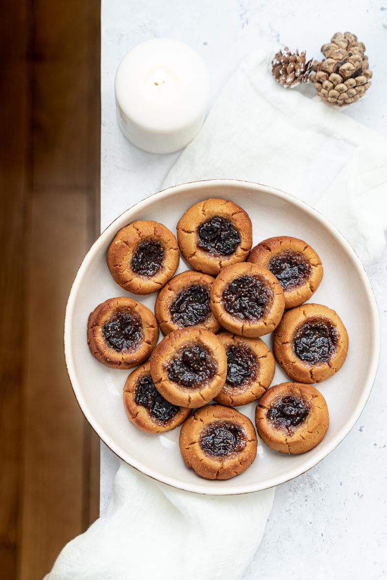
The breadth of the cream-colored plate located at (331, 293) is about 25.2 cm.
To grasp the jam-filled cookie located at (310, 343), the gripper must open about 5.9 cm.
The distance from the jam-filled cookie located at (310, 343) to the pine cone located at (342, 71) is 22.0 cm.
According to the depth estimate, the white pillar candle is 66.8 cm from the camera.
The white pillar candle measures 7.2 cm across.
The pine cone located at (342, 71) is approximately 4.8 cm in width.
